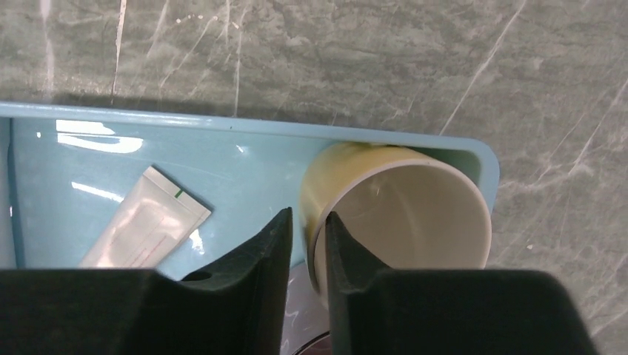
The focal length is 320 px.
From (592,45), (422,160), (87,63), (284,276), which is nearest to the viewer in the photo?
(284,276)

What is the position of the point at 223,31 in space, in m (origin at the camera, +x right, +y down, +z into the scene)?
(-0.059, -0.089, 0.197)

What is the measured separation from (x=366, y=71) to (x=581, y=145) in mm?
189

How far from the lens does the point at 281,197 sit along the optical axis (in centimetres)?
22.4

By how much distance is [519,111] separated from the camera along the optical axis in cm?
24.0

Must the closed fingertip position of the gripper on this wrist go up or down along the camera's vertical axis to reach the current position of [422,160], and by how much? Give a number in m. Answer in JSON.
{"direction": "up", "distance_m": 0.025}

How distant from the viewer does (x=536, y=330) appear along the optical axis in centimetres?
3.0

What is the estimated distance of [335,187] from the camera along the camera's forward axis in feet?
0.429

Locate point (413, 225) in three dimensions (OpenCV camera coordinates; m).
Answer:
(0.053, 0.028, 0.182)

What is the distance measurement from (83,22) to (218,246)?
0.523 ft

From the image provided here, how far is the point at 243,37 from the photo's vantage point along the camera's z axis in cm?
19.9

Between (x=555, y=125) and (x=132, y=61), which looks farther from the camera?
(x=555, y=125)

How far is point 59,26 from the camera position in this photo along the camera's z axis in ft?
0.602

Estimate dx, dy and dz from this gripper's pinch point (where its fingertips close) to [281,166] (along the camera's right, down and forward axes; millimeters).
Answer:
(-20, -25, 70)

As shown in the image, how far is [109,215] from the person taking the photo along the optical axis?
0.209 meters

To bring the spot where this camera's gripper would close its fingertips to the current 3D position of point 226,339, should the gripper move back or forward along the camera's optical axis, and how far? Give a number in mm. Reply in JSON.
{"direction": "back", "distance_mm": 94}

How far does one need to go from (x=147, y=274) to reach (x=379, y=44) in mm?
212

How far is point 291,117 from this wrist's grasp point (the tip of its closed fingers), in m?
0.088

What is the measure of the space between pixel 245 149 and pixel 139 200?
0.074 meters

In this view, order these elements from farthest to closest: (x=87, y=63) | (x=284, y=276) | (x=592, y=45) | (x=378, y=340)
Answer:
(x=592, y=45), (x=87, y=63), (x=284, y=276), (x=378, y=340)

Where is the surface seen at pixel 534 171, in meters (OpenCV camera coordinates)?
(0.171, -0.004, 0.254)

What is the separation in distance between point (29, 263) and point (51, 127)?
0.093m

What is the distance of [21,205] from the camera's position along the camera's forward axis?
20.0 cm

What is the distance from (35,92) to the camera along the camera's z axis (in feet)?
0.622

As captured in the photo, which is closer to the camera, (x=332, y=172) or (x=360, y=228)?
(x=332, y=172)

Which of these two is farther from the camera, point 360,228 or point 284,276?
point 360,228

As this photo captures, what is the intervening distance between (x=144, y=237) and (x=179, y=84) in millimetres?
99
